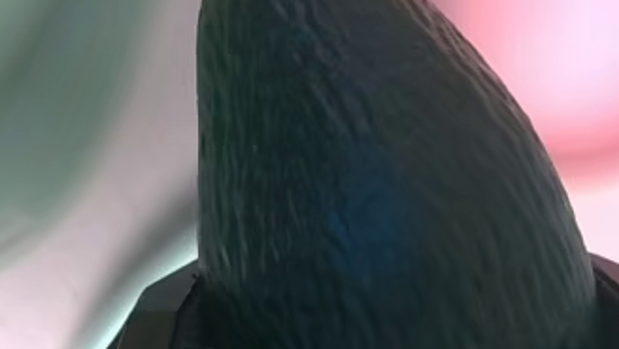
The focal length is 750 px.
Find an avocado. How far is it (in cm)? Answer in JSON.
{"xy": [401, 300], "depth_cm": 9.1}
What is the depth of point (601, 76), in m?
0.255
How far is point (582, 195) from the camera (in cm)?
26.8
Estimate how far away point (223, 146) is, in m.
0.105
